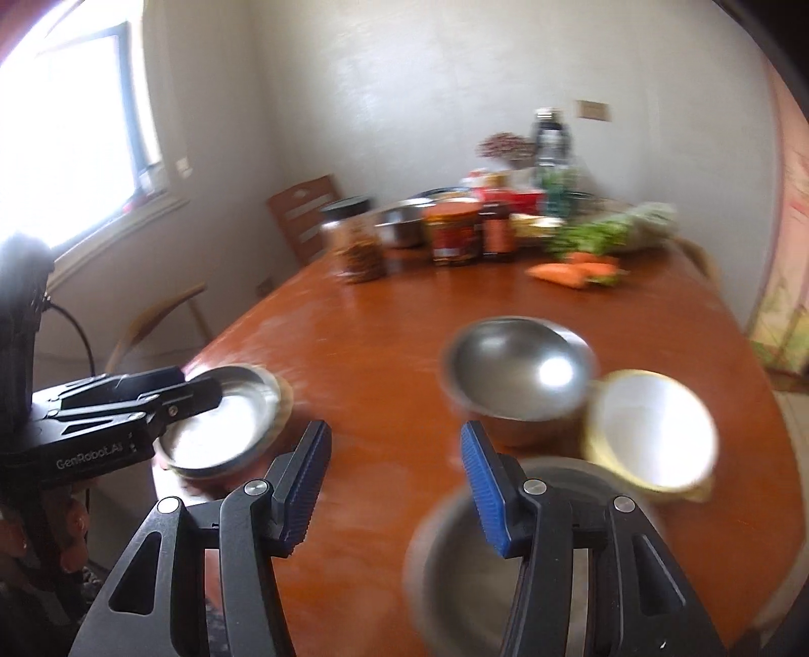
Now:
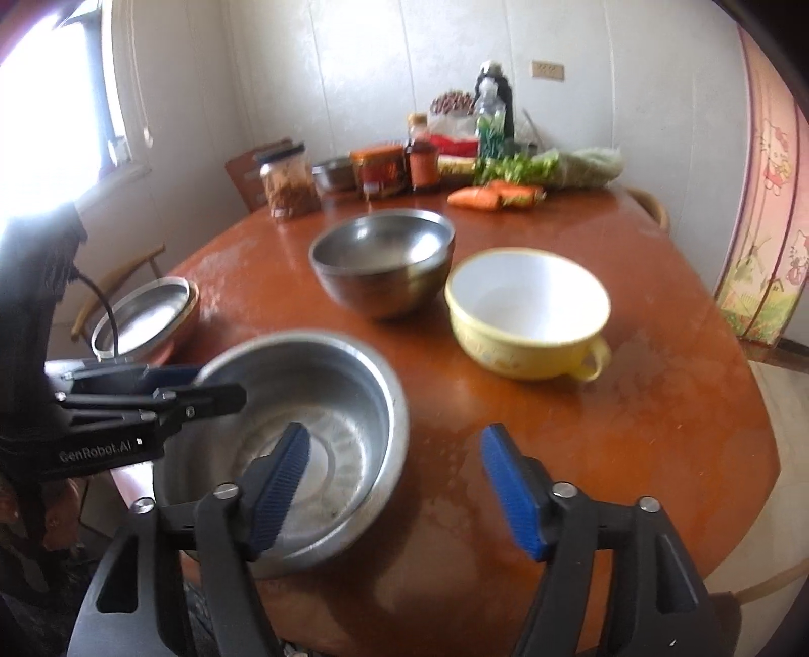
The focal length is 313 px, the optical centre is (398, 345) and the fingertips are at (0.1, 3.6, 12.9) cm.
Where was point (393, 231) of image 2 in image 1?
[521, 345]
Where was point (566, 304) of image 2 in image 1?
[677, 434]
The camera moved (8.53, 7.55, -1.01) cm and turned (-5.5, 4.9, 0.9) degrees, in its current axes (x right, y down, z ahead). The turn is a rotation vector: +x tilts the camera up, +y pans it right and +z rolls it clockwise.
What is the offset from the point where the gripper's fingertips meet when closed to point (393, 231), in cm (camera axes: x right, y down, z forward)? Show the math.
Match in image 1: (521, 345)
Lens distortion: small
Corrected for the turn = (521, 345) rotated by (5.5, -4.9, -0.9) degrees = (491, 314)
Shift in x = 491 - 393 = 98 px
Pixels from centre = 491 - 398 = 93 px
Depth = (focal length × move right - pixels from centre × move ahead) / shift = (313 × 8.53 - 93 × (-1.01)) / 98 = (2669.89 - (-93.93)) / 98 = 2763.82 / 98 = 28.2 cm
Right of the camera ≈ -0.4 cm
Down from the camera ≈ -10.8 cm
Offset = (right, down, depth) - fingertips = (-0.4, -10.8, 28.2) - (0.1, 3.6, 12.9) = (-0.5, -14.4, 15.3) cm
Between the fingers? no
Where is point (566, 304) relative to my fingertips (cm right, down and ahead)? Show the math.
Match in image 1: (677, 434)
Lens distortion: too large to triangulate
Depth ≈ 21.1 cm
Right of the camera ≈ 12.7 cm
Down from the camera ≈ -3.1 cm
Offset = (right, down, depth) - fingertips = (12.7, -3.1, 21.1) - (0.1, 3.6, 12.9) = (12.6, -6.7, 8.2) cm
Between the fingers? no
